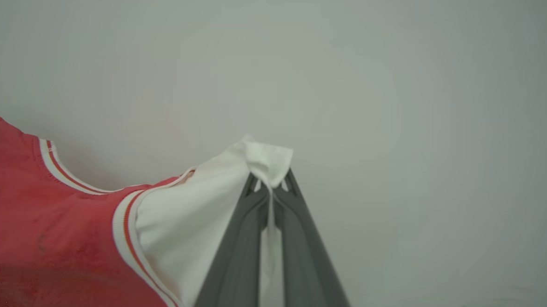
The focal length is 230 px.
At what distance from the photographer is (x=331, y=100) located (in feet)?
0.858

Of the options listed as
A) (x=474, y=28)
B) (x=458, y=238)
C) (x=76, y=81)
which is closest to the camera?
(x=474, y=28)

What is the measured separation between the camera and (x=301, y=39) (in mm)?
243

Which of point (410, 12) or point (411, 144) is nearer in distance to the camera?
point (410, 12)

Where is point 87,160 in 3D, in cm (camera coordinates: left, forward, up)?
(26.2, 30.5, -1.1)

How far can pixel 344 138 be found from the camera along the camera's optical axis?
0.274 meters

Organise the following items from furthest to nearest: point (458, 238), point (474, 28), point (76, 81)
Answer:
point (458, 238) → point (76, 81) → point (474, 28)

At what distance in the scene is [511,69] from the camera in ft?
0.778

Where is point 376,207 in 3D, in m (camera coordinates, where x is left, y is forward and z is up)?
(-0.137, 0.302, -0.072)

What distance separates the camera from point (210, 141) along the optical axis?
285 millimetres

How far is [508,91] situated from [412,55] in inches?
4.80

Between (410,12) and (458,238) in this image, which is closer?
(410,12)

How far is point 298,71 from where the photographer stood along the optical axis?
25.3 cm

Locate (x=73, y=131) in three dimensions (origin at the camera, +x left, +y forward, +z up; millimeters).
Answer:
(272, 292, 30)

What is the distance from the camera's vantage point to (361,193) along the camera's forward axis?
11.66 inches

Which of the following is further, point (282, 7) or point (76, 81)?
point (76, 81)

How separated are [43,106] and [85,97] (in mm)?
70

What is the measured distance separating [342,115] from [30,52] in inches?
15.78

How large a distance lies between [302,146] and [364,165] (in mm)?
82

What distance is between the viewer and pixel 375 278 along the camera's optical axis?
335 mm

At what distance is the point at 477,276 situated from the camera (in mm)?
331

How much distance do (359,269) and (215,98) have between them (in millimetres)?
312

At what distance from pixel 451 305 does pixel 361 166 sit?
0.290 meters
